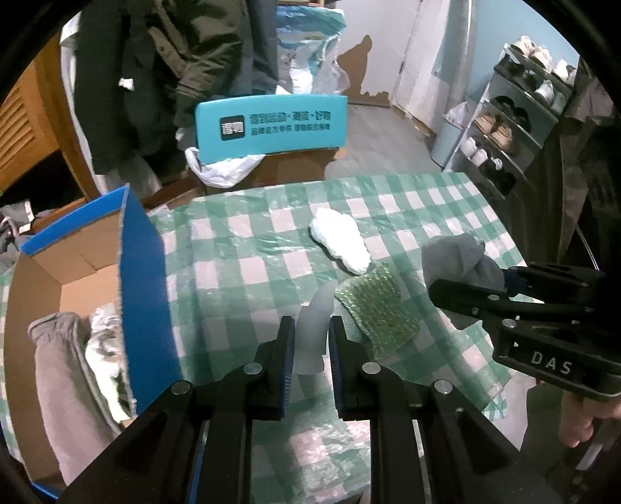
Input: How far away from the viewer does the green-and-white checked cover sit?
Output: 11.0 in.
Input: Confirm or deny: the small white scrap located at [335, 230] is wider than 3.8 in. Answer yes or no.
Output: No.
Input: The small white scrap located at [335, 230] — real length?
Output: 3.6 in.
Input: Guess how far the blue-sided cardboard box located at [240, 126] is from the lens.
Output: 16.4 in.
